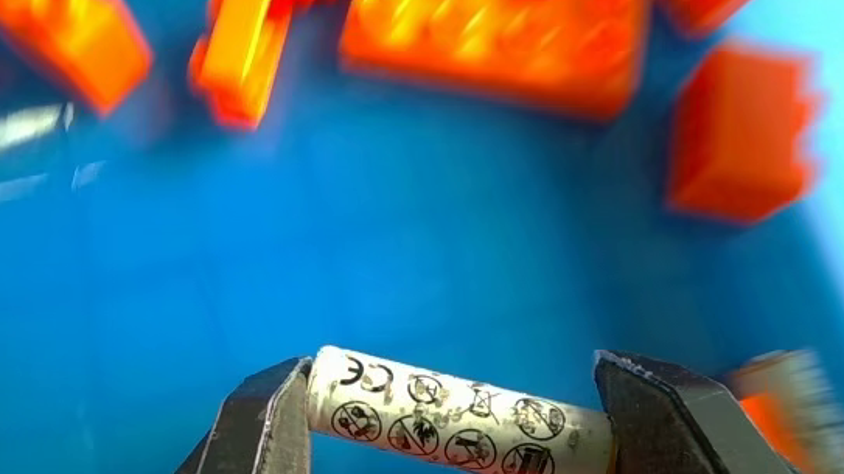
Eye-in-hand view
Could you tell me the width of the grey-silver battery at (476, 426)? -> 1.4 cm
